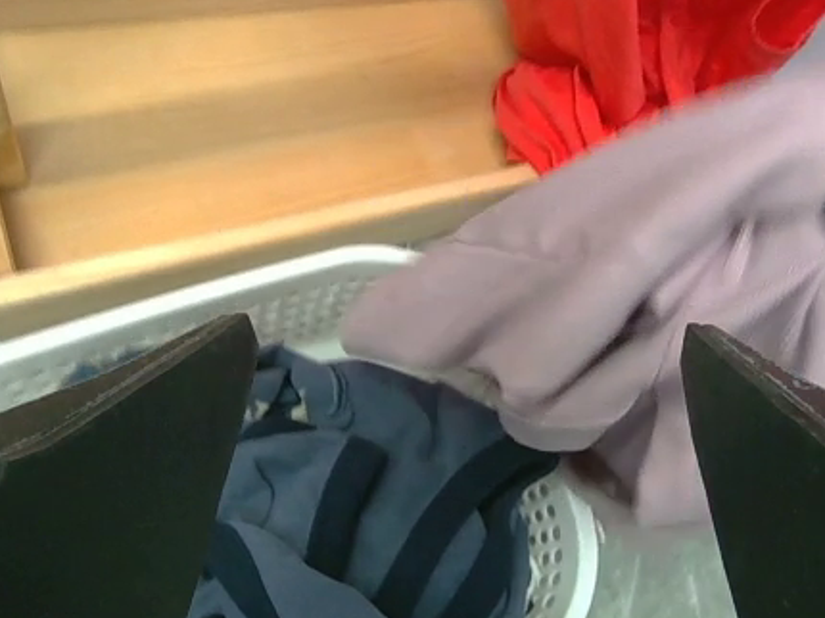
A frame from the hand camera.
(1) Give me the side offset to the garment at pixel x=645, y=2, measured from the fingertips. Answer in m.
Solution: right: 0.103 m
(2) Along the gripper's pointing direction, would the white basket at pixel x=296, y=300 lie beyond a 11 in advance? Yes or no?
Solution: no
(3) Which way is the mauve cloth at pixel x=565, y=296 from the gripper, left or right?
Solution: right
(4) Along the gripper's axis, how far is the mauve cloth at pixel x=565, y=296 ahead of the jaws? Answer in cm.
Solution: 5.6 cm
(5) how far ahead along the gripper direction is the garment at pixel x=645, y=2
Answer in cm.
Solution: 37.7 cm
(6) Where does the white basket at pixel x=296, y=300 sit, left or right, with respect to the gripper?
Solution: left
